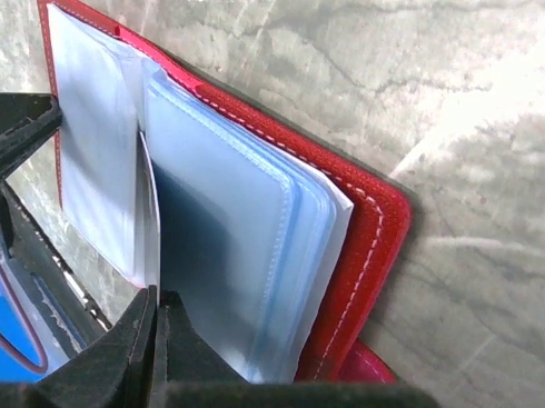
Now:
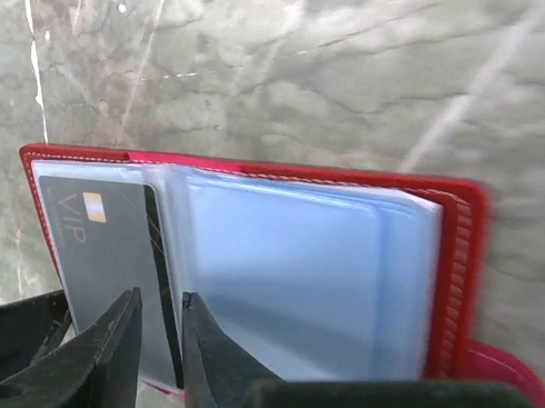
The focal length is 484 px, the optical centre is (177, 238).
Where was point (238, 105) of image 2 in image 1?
[240, 47]
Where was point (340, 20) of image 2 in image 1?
out of view
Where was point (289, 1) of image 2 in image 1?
out of view
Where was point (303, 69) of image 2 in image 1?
[307, 17]
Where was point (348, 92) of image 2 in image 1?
[351, 57]
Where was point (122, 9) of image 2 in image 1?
out of view
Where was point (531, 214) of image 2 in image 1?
[533, 267]
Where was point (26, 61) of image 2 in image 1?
out of view
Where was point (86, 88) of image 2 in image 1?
out of view
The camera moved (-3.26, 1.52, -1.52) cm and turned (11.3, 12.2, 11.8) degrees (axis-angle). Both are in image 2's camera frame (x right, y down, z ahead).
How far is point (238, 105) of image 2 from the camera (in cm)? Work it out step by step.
Same point in image 1: (240, 47)
Lens distortion: small
Corrected for the turn = (240, 47) rotated by (-11.3, -12.2, -11.8) degrees = (107, 152)
Shift in x = 107 - 238 = -131 px
Pixels from centre = 107 - 177 = -70 px
Depth = (focal length × move right - pixels from centre × move ahead) / shift = (484 × (-3.26) - (-70) × (-1.52)) / (-131) = (-1577.84 - 106.4) / (-131) = -1684.24 / (-131) = 12.9 cm
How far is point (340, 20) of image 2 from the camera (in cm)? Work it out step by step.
Same point in image 1: out of view, so can't triangulate
Depth by eye ≈ 10.4 cm
